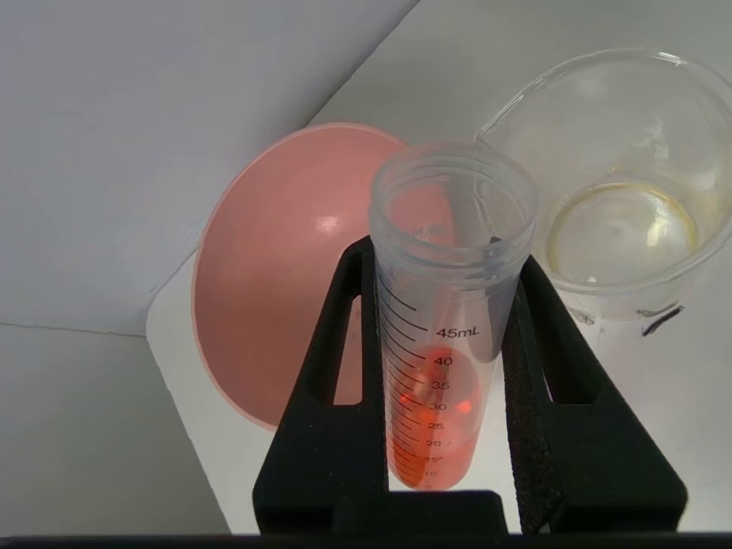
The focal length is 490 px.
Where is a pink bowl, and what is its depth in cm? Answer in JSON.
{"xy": [287, 223], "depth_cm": 29.2}
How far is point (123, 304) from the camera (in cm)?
36.7
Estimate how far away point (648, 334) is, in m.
0.233
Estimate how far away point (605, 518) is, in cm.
6.3
